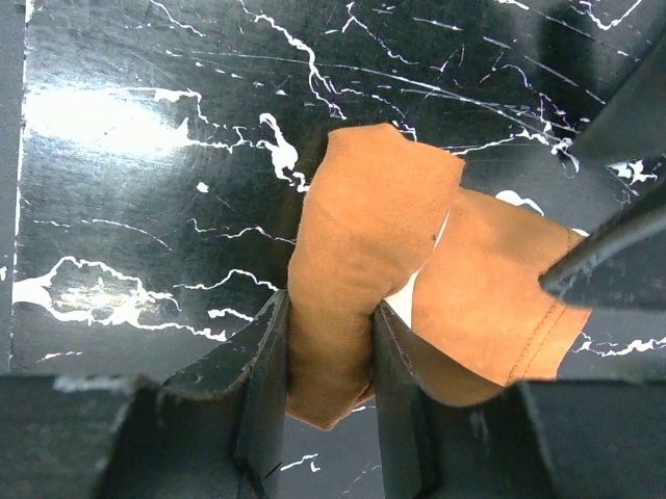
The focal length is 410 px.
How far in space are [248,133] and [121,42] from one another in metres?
0.045

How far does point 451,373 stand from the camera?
0.078m

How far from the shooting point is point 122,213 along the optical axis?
135mm

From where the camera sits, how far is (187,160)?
0.446 ft

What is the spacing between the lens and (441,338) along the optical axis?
163 mm

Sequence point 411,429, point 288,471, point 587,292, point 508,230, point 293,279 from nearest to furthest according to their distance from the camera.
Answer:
point 411,429, point 587,292, point 293,279, point 508,230, point 288,471

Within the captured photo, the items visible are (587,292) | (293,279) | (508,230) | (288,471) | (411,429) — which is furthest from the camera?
(288,471)

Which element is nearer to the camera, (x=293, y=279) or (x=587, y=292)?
(x=587, y=292)

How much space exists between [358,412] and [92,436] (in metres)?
0.170

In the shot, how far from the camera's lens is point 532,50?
0.519 ft

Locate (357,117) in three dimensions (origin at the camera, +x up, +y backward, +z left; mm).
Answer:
(49, -147, -7)

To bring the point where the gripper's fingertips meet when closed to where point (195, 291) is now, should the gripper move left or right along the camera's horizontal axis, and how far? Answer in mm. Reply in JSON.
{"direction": "left", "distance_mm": 51}

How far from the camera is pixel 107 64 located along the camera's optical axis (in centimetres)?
12.2

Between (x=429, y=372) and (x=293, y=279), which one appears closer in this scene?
(x=429, y=372)

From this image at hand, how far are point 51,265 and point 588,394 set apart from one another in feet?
0.503

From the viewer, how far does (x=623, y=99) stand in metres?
0.153

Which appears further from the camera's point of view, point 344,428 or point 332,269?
point 344,428

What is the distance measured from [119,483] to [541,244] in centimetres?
16.2

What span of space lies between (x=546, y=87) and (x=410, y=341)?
0.131m

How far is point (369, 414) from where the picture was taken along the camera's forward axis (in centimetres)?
19.0

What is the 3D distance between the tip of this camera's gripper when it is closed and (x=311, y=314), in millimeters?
25

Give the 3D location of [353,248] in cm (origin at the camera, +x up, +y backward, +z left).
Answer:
(0.1, -12.2, -0.5)

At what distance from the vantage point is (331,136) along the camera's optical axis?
13.0cm

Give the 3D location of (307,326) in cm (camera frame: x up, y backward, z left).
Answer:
(-2.3, -12.6, 0.9)

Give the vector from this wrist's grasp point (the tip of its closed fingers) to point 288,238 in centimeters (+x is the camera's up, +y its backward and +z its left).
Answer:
(2.5, -0.5, 1.6)

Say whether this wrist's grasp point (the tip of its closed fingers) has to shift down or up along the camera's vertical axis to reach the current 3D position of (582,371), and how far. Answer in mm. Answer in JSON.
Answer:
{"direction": "down", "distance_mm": 46}

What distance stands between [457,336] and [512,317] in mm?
23
